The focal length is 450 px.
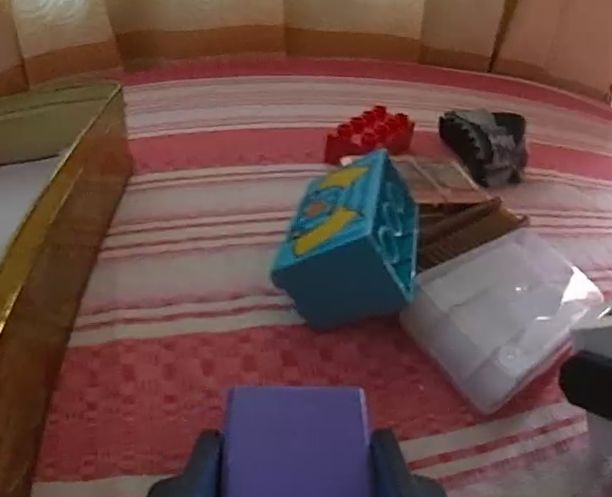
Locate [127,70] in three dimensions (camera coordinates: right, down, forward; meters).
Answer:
(-0.173, -0.184, 0.392)

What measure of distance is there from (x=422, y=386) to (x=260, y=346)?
0.06 m

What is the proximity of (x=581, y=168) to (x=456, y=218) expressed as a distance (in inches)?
8.37

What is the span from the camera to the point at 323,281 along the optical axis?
0.14 m

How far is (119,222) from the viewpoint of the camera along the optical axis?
0.20m

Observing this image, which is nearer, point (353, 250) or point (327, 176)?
point (353, 250)

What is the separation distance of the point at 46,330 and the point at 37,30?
34.1 cm

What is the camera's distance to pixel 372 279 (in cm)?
13.9

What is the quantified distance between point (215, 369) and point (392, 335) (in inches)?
2.64

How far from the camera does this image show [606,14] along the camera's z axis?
44.6 centimetres

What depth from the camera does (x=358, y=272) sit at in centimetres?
13.9

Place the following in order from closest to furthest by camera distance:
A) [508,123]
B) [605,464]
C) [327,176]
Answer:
1. [605,464]
2. [327,176]
3. [508,123]

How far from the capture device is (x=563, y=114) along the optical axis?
439 mm

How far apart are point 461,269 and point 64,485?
0.15 metres

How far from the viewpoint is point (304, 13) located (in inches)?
16.12

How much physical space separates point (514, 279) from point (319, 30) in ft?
1.19

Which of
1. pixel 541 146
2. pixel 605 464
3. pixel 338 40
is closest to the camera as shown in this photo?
pixel 605 464

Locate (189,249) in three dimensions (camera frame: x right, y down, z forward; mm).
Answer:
(-51, 0, 191)

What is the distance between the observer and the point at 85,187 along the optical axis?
166 millimetres

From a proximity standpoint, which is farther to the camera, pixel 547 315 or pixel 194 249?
pixel 194 249

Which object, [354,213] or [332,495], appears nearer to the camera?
[332,495]

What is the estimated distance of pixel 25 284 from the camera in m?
0.12

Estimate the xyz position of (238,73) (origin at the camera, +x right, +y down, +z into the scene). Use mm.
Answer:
(-61, -166, 389)
